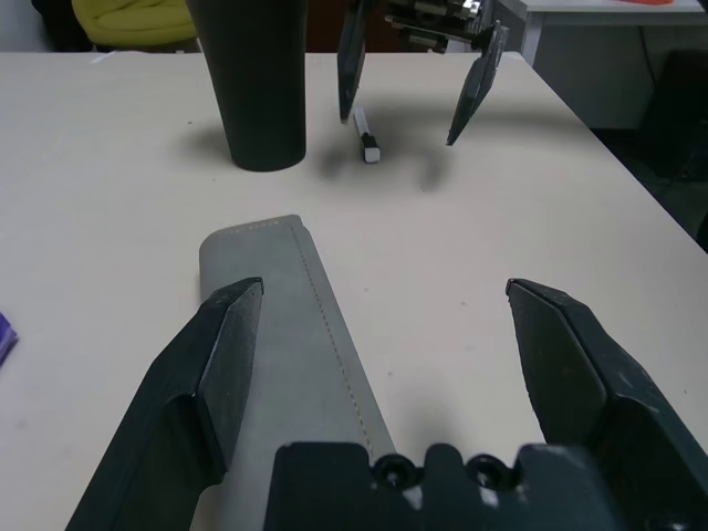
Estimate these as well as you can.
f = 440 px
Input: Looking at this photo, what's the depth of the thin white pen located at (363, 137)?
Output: Relative to the camera, the thin white pen located at (363, 137) sits at a depth of 36.0 cm.
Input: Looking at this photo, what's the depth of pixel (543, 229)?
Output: Relative to the camera, pixel (543, 229) sits at a depth of 26.8 cm.
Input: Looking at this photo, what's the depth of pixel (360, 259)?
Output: Relative to the camera, pixel (360, 259) sits at a depth of 24.8 cm.
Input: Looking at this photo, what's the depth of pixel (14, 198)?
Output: Relative to the camera, pixel (14, 198) sits at a depth of 30.6 cm.
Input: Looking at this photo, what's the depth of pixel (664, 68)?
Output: Relative to the camera, pixel (664, 68) sits at a depth of 189.3 cm.
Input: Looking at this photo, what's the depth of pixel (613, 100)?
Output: Relative to the camera, pixel (613, 100) sits at a depth of 199.1 cm.
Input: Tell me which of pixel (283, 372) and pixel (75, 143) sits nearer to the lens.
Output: In the depth comparison of pixel (283, 372) and pixel (75, 143), the closer one is pixel (283, 372).
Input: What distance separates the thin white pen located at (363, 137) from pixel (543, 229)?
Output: Measured point to point, the thin white pen located at (363, 137) and pixel (543, 229) are 16.5 cm apart.
